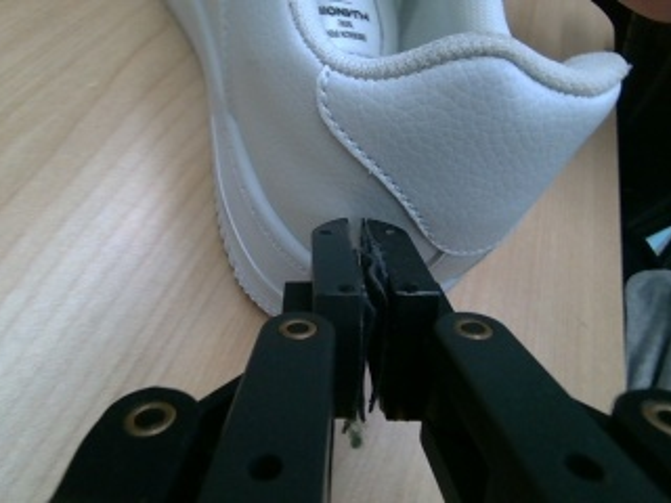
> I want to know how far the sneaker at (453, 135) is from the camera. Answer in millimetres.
92 millimetres
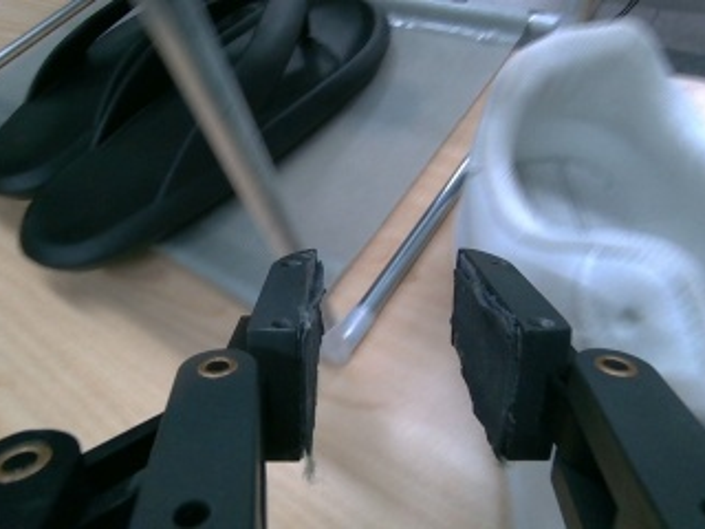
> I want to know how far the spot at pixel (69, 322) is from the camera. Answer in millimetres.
265 millimetres
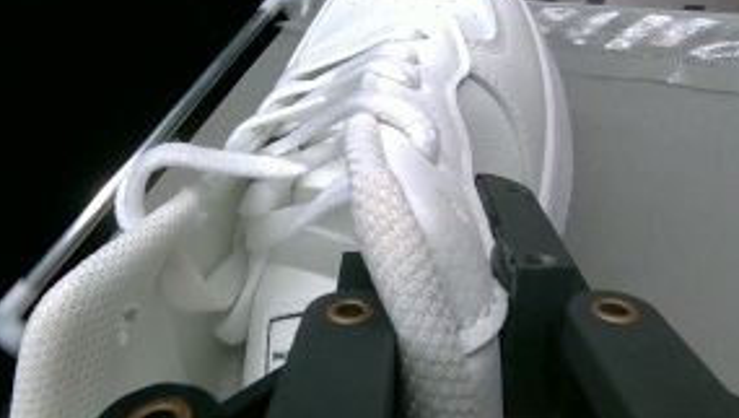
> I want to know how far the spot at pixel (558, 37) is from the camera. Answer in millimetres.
264 millimetres
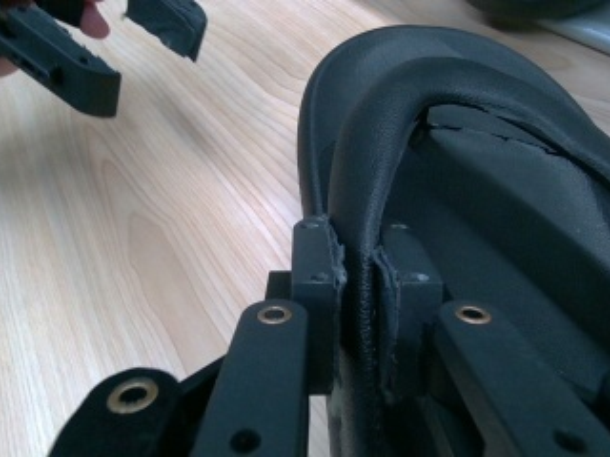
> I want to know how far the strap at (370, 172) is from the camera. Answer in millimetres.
99 millimetres
